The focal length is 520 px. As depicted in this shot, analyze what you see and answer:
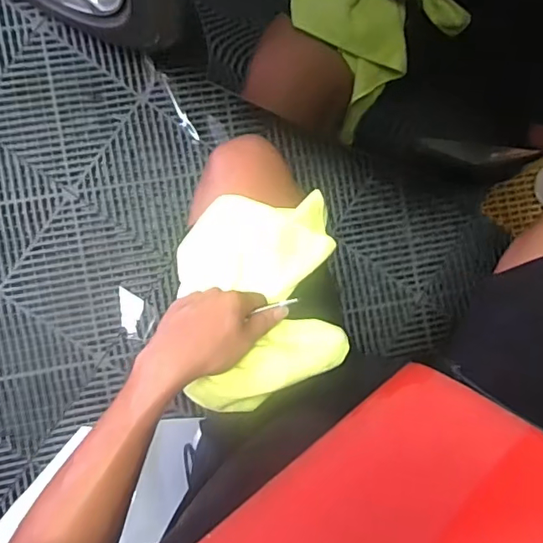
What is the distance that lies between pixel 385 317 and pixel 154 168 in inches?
18.81

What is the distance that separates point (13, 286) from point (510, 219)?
0.873 m

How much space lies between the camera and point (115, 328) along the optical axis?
871 mm

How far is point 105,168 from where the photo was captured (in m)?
0.873

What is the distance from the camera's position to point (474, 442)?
0.140m

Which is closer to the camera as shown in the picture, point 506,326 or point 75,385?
point 506,326

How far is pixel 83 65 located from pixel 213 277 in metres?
0.503

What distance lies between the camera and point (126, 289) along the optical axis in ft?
2.869

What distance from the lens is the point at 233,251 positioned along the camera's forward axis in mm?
606

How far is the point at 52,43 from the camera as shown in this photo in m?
0.864

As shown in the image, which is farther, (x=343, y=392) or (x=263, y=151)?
(x=343, y=392)

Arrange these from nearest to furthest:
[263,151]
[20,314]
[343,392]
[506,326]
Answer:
[506,326]
[263,151]
[20,314]
[343,392]

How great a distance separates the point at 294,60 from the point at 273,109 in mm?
64

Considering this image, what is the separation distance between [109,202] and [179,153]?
0.143 m

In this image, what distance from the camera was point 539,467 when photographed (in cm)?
13.3

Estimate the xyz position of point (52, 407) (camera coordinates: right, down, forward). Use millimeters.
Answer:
(-359, 223, 858)

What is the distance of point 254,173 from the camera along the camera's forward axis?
2.221 ft

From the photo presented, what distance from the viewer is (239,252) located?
23.91 inches

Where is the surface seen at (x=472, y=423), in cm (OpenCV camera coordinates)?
(5.6, 4.2, 14.5)

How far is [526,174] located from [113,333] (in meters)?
0.792

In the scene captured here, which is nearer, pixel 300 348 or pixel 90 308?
pixel 300 348

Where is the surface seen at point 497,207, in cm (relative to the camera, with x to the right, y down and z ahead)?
(42.1, -11.9, 97.6)

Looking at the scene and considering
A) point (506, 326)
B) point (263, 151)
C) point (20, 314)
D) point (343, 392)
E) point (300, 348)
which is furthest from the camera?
point (343, 392)
